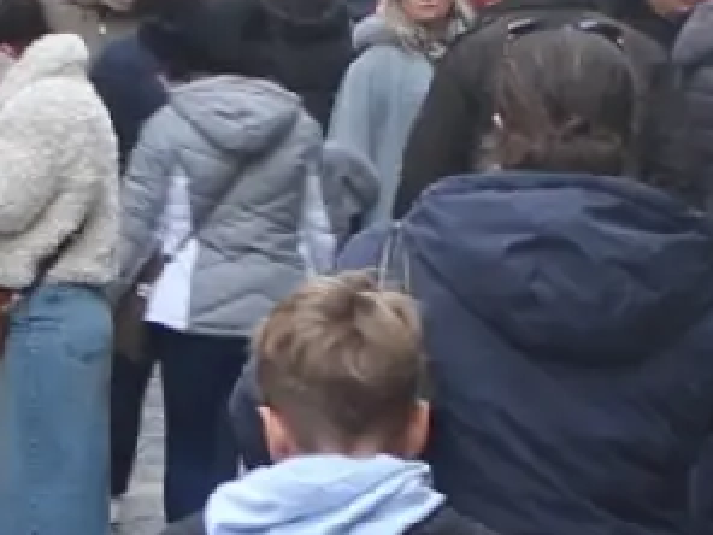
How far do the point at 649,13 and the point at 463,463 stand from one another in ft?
27.3

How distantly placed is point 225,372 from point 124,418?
3.87 feet

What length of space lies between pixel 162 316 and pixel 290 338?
4.90 m

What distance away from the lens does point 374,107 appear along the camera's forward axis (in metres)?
11.6

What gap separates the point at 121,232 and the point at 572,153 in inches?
154

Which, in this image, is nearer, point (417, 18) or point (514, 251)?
point (514, 251)

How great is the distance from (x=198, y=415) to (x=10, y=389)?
76cm

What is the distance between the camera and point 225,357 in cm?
1038

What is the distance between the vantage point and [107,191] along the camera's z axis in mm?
9745

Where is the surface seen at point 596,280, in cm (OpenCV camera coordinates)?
(32, 2, 582)

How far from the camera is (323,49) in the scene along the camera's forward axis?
43.8 feet

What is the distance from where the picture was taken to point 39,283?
9.77 metres

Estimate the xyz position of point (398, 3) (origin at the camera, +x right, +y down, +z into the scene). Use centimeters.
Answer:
(11, -71, 1171)

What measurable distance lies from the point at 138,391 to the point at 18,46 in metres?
1.47

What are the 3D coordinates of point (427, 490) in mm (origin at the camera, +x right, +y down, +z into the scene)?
(85, 266, 5231)

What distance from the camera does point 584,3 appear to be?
10.3 m

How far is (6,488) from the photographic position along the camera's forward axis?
983cm

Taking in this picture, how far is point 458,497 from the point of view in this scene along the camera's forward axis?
5816 mm

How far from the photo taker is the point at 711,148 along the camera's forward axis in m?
11.7
